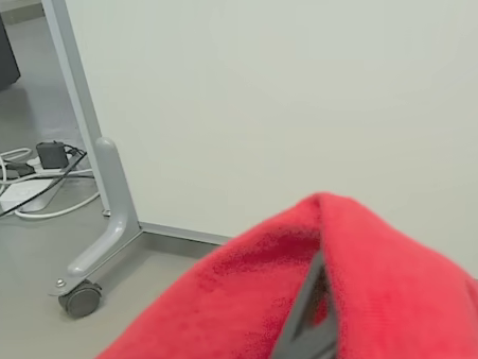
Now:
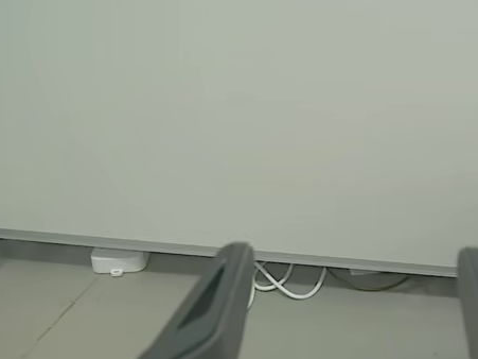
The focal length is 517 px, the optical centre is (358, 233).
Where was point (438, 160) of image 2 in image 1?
out of view
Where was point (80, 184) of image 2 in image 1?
[225, 186]
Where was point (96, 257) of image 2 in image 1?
hidden
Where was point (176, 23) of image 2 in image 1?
[333, 29]
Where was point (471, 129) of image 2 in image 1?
out of view
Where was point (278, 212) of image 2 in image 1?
[419, 228]
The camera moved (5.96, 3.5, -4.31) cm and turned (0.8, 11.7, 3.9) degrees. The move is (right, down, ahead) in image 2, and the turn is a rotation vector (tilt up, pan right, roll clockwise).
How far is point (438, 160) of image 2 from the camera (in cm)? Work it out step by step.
In image 1: out of view, so can't triangulate
Estimated depth ≈ 76.8 cm
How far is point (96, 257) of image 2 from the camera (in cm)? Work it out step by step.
In image 1: hidden, so can't triangulate
Estimated depth ≈ 93.5 cm
